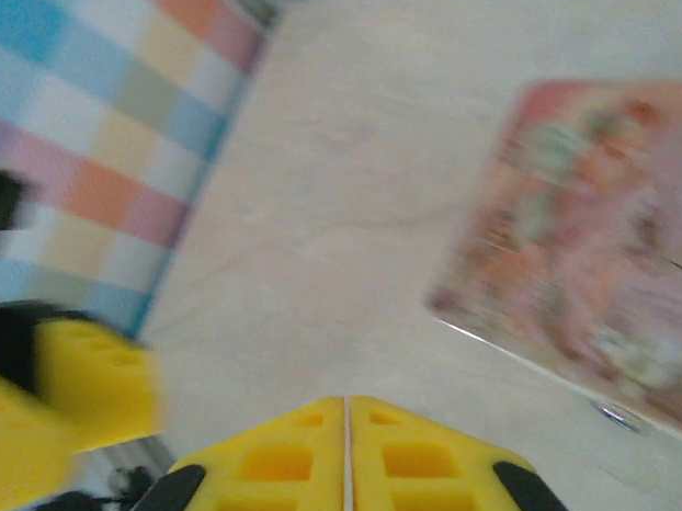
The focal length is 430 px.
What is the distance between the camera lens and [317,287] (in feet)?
1.584

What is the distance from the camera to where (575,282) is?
24.1 centimetres

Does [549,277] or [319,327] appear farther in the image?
[319,327]

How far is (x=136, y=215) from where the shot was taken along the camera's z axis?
719mm

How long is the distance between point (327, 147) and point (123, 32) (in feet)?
1.258

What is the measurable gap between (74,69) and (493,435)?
0.705 m

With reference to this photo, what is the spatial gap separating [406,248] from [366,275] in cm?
5.1

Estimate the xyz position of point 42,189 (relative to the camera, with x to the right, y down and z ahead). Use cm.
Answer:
(-43.4, -9.6, 61.8)

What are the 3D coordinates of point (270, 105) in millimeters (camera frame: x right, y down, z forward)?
(-110, -233, 668)

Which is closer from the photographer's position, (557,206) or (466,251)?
(557,206)

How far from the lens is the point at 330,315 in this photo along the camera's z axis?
1.503 feet

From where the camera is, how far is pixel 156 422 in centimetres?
16.2

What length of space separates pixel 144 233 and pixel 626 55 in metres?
0.700

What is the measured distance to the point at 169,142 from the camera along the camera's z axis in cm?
73.1

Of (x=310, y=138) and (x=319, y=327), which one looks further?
(x=310, y=138)

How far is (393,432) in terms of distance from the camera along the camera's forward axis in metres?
0.072

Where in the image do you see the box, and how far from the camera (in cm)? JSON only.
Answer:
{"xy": [586, 265], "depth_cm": 24.0}

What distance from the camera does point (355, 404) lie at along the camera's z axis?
84mm
